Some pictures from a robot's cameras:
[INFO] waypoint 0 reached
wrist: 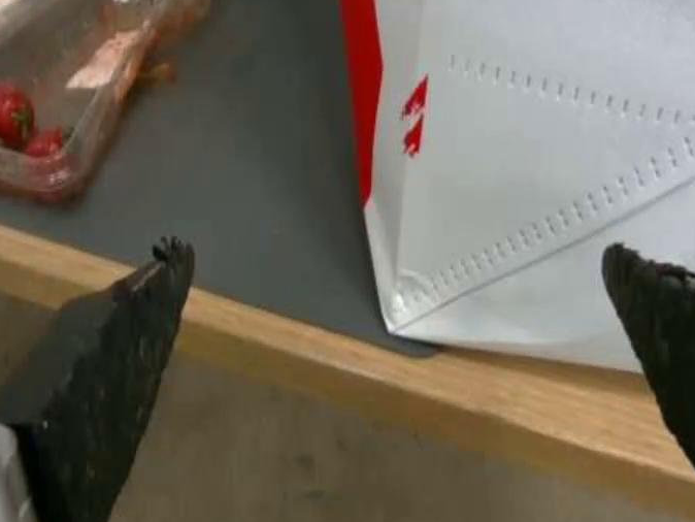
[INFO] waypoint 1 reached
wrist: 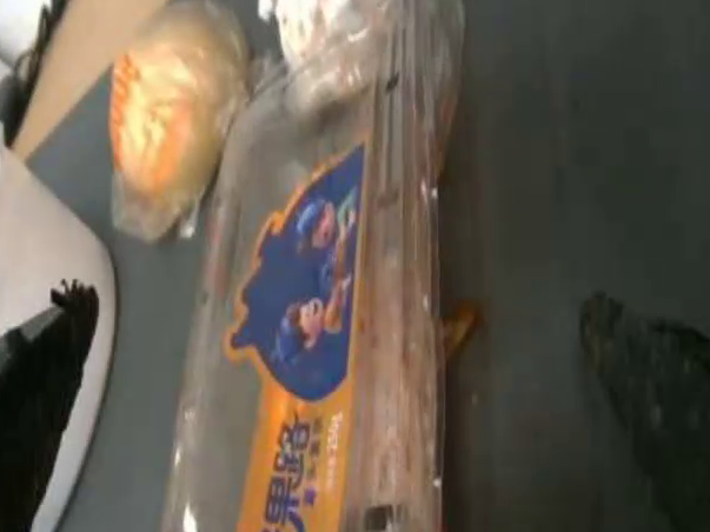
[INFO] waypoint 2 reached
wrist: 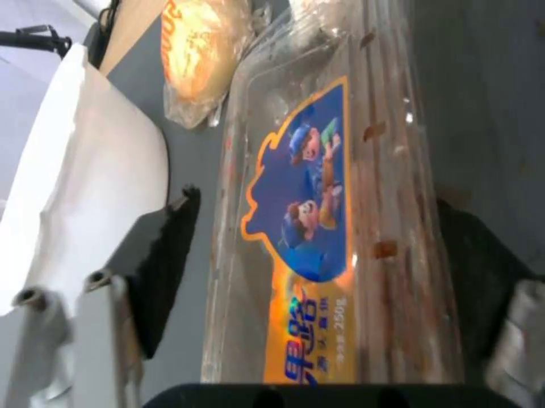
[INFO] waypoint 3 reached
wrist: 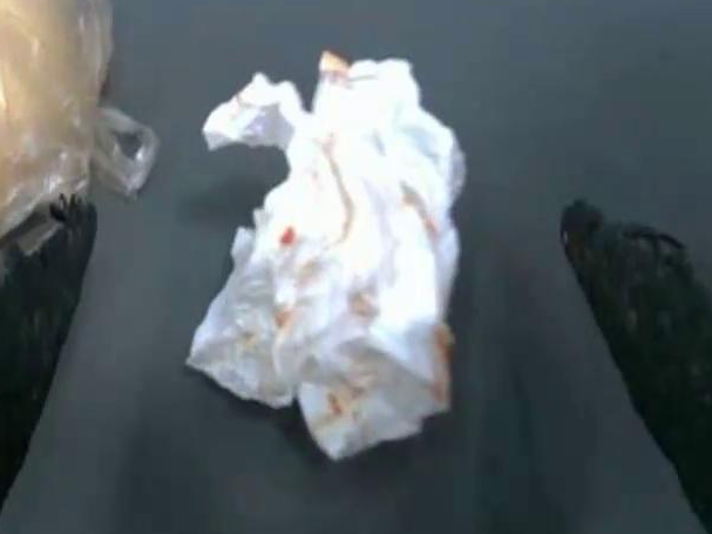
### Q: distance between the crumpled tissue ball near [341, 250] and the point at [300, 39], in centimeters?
9.6cm

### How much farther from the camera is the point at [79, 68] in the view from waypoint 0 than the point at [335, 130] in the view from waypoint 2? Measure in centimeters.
20.6cm

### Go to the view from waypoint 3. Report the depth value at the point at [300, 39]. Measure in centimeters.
17.8cm

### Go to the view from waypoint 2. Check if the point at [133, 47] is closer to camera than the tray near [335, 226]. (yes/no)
no

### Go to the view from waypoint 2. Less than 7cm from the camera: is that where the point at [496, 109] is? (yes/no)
no

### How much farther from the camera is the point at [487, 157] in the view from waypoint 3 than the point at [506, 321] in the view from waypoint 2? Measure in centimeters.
8.9cm

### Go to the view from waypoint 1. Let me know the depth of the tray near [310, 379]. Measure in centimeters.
15.4cm

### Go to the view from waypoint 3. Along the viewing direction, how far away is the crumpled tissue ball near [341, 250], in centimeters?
9.8cm

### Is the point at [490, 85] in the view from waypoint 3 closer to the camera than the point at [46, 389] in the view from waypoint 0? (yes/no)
no

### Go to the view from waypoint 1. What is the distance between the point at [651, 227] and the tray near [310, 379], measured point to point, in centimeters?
9.2cm

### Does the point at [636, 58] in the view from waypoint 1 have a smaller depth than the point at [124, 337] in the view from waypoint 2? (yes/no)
no

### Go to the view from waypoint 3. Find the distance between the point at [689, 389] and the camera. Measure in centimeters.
9.4cm

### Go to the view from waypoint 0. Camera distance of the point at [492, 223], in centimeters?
18.9cm

